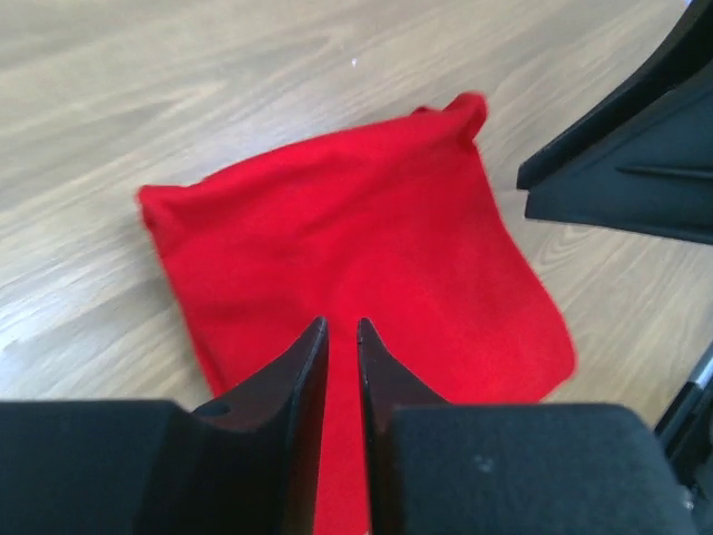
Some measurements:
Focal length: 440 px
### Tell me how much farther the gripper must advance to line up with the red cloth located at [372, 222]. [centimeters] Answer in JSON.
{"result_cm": 10}

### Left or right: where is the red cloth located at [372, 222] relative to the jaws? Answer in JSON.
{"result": "right"}

